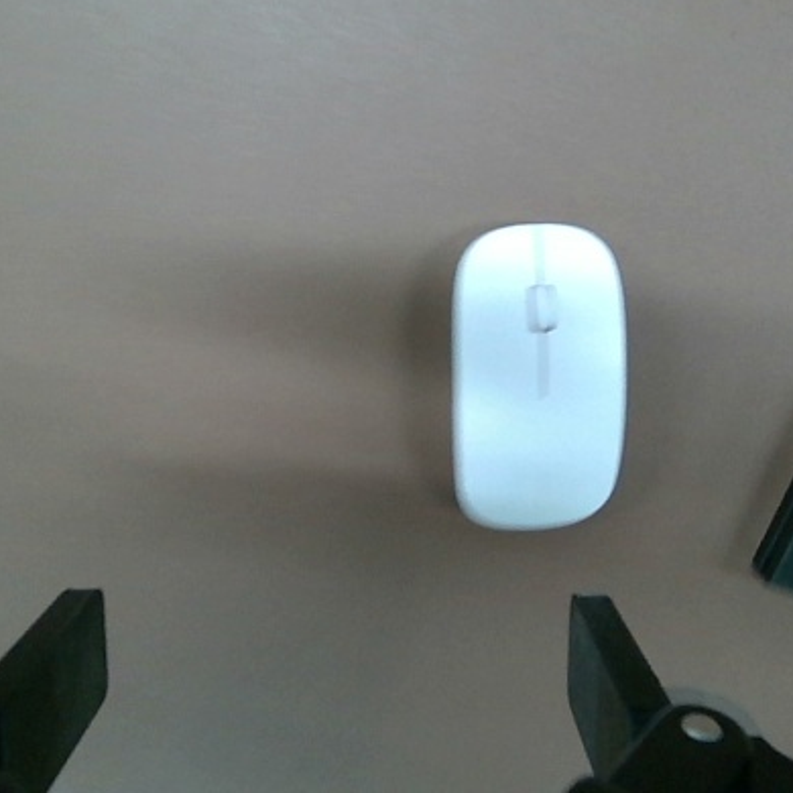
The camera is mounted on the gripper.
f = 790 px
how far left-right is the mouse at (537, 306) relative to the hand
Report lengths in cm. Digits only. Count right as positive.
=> 6.1
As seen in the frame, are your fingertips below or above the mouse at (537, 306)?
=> below
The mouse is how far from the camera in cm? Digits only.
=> 26.9
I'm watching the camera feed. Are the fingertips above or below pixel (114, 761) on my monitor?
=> above
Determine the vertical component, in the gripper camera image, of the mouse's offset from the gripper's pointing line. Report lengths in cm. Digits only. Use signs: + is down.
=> -5.5
